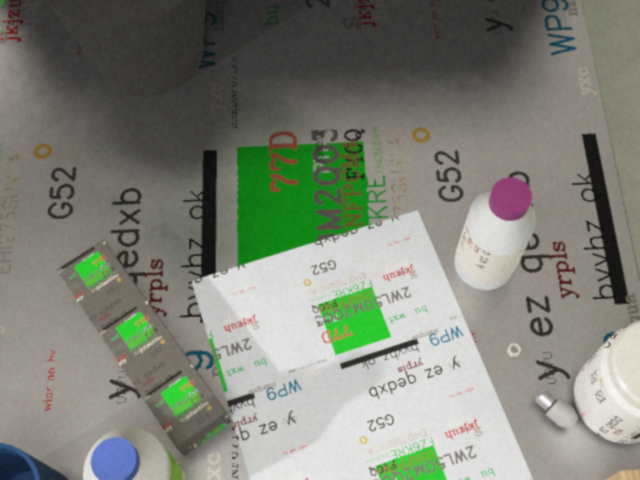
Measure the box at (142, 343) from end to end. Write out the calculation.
Actual size ≈ 18.6 cm
Edge pixels: (82, 253), (206, 438)
Apparent size = √((206 − 82)² + (438 − 253)²) = 223 px
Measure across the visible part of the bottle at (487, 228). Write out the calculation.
Actual size ≈ 5.0 cm
Edge pixels: (467, 218), (525, 247)
Apparent size = √((525 − 467)² + (247 − 218)²) = 65 px
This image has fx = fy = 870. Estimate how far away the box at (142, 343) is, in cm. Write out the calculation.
Distance from the camera = focal length × actual size / apparent size = 870 × 18.6 / 223 = 72.6 cm
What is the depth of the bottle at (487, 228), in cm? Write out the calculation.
Distance from the camera = focal length × actual size / apparent size = 870 × 5.0 / 65 = 66.9 cm
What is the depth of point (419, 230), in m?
0.769
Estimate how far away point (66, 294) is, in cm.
74.8
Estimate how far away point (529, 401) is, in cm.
70.5
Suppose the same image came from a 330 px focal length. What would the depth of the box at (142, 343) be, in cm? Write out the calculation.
Distance from the camera = focal length × actual size / apparent size = 330 × 18.6 / 223 = 27.5 cm
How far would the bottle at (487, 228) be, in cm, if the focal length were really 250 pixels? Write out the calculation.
Distance from the camera = focal length × actual size / apparent size = 250 × 5.0 / 65 = 19.2 cm
